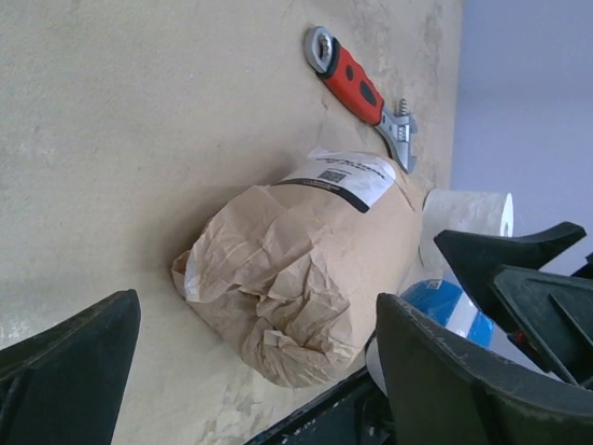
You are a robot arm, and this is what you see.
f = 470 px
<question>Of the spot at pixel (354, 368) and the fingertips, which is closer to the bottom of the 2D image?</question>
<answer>The spot at pixel (354, 368).</answer>
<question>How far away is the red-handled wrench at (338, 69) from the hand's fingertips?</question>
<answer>27.2 cm.</answer>
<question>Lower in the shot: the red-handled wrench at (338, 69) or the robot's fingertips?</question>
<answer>The robot's fingertips.</answer>
